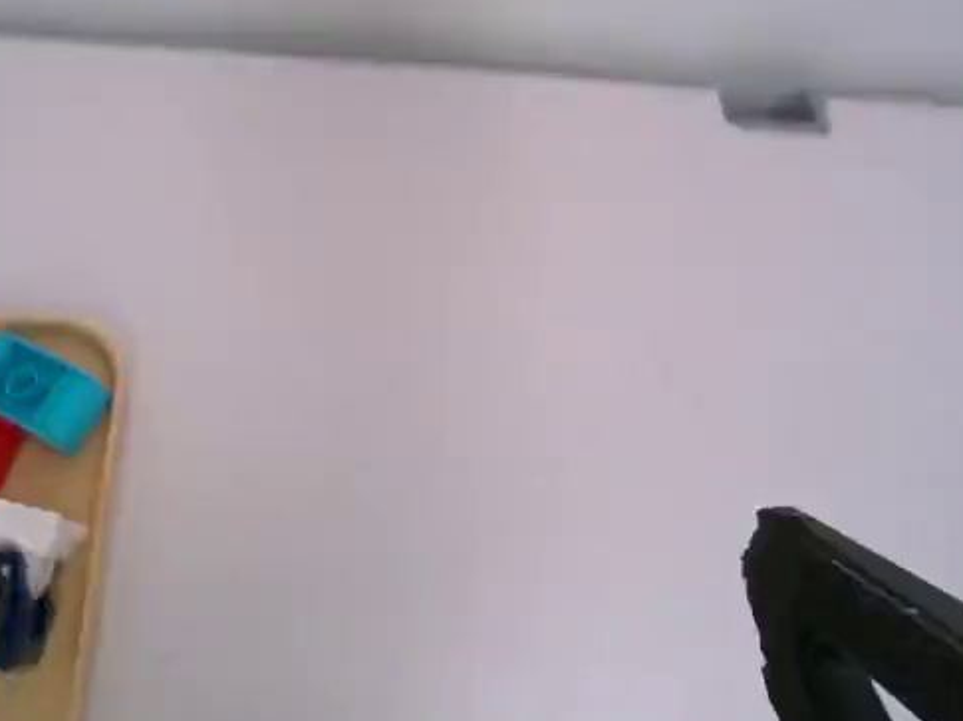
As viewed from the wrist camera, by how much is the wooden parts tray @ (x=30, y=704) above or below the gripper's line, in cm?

20.0 cm down.

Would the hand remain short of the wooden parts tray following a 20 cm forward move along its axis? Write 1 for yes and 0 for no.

0

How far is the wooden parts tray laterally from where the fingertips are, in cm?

12.9 cm to the left.

